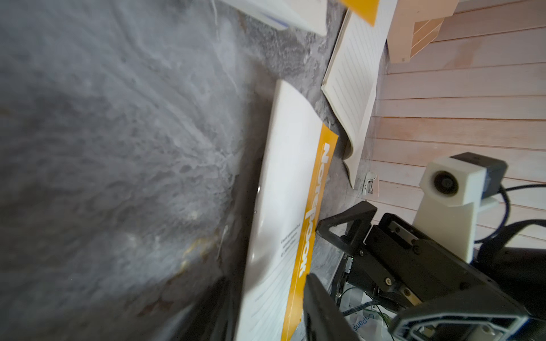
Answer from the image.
- the notebook located at x=349, y=83 L-R distance from jaws (mm): right by 82
- jaw tips to the notebook located at x=349, y=83 forward along the gripper's axis (mm): 146
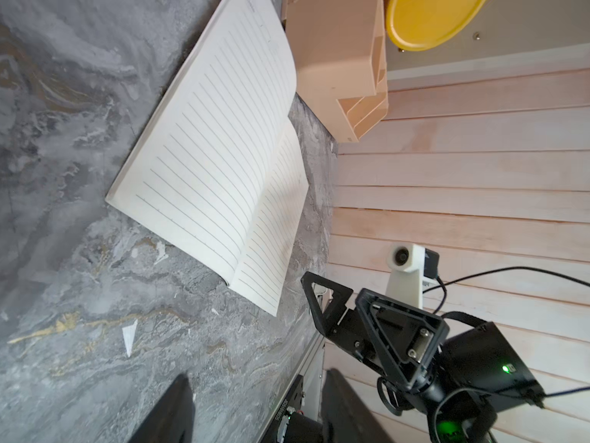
- the notebook L-R distance from jaws (mm): left by 33
- jaw tips to the lined sheet located at x=258, y=280 forward along the gripper's axis (mm): 176
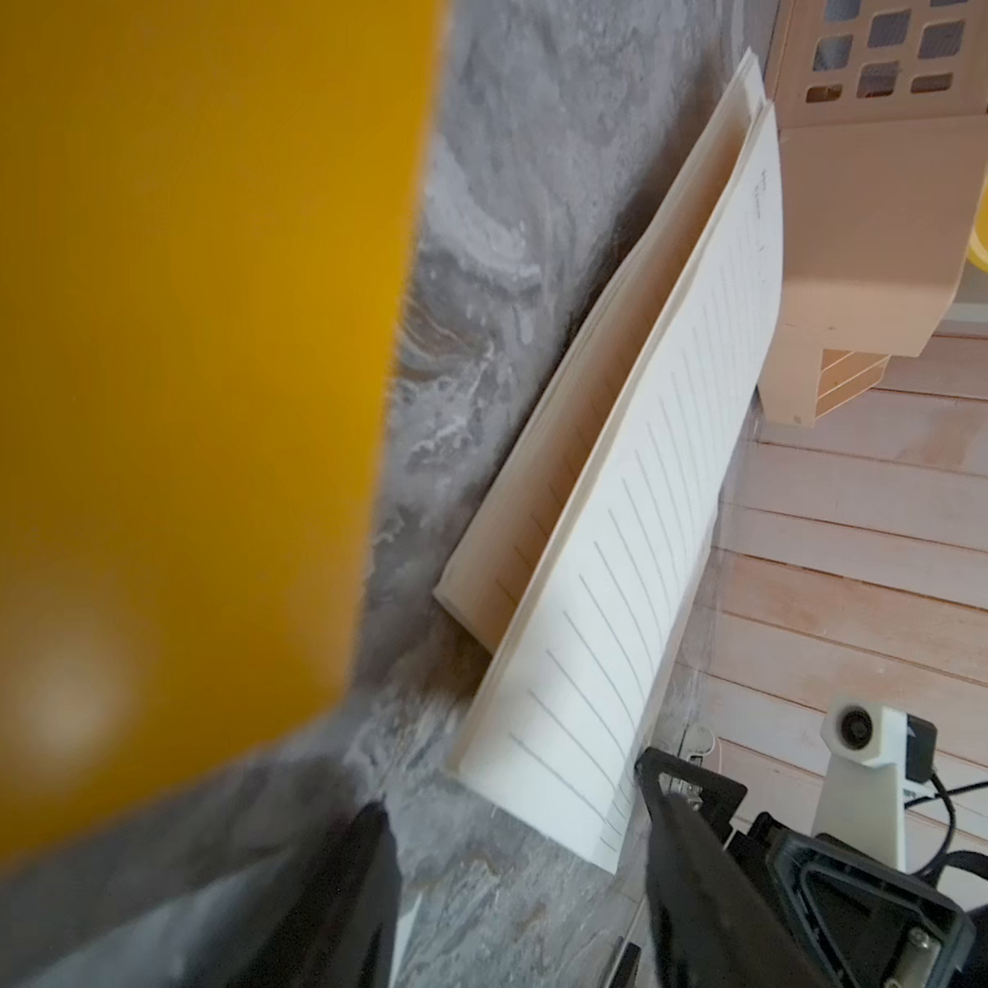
- the notebook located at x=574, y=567 L-R distance from jaws (mm): right by 10
- jaw tips to the notebook forward along the gripper's axis (mm): 31
